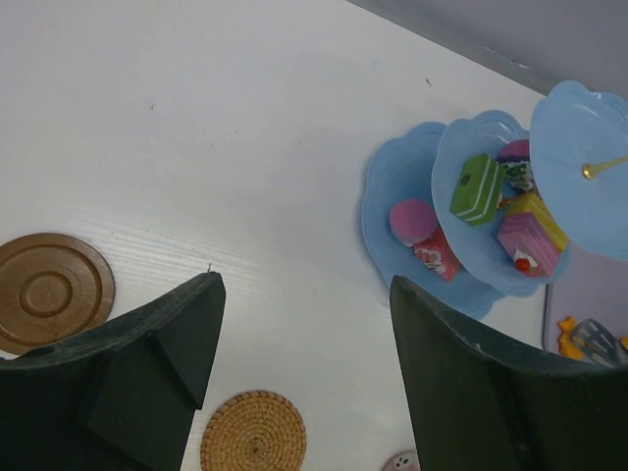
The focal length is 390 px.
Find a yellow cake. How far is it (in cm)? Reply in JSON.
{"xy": [526, 203], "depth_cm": 39.5}
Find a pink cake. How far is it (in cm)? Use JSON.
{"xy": [522, 235], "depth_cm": 37.1}
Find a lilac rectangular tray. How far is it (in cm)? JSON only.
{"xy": [592, 289], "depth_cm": 58.8}
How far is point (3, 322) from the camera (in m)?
0.325
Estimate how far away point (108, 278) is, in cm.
36.0
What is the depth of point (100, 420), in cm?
6.6
